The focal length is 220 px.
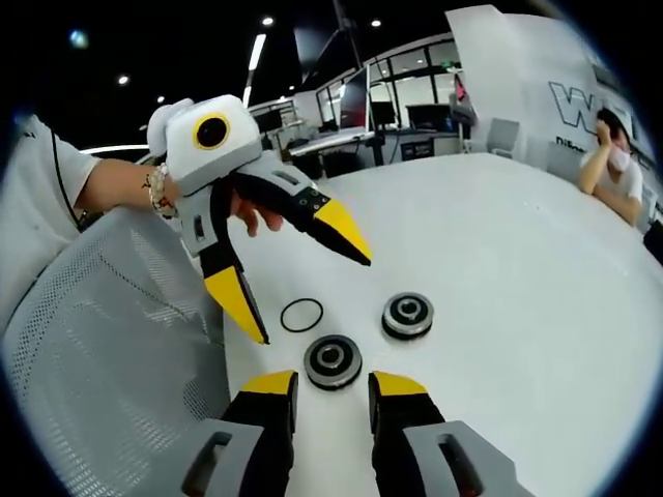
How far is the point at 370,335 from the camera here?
17.4cm

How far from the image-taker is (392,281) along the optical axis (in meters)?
0.22

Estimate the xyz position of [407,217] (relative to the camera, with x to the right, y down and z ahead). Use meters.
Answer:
(0.114, -0.070, 0.323)

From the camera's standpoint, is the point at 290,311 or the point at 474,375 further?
the point at 290,311

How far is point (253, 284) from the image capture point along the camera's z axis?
0.852ft

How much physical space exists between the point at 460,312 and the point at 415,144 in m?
2.13

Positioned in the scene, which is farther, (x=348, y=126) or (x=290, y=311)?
(x=348, y=126)

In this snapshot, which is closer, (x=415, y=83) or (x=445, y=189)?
(x=445, y=189)

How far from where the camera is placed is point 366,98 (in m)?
0.53

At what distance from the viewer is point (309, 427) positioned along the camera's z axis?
11.9 cm

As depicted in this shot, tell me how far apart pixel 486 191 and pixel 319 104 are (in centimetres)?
521.2

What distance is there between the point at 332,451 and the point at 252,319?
101 mm

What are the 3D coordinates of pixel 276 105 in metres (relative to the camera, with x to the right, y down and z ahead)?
(-1.314, -3.587, 3.905)

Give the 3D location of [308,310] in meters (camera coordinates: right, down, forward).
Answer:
(-0.025, 0.046, 0.210)

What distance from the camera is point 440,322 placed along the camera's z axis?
0.17m

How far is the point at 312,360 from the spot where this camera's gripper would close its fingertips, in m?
0.03

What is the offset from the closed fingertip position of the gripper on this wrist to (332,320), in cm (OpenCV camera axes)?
(-0.6, -1.0, 6.9)

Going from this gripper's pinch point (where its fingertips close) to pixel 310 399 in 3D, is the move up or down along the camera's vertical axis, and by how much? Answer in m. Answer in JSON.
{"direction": "down", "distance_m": 0.037}

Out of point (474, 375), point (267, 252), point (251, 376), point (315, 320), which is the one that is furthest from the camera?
point (267, 252)

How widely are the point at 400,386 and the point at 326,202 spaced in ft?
0.39

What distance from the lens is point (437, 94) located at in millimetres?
2335

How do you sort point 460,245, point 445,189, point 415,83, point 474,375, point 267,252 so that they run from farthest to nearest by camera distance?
1. point 415,83
2. point 445,189
3. point 267,252
4. point 460,245
5. point 474,375

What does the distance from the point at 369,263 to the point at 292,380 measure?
8.4cm

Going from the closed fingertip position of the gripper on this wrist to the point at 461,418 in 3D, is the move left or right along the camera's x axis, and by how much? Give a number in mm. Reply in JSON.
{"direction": "right", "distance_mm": 81}

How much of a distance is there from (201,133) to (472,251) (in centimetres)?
29.8

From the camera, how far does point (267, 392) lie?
0.08 m

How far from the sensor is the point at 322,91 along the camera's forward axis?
3.93 m
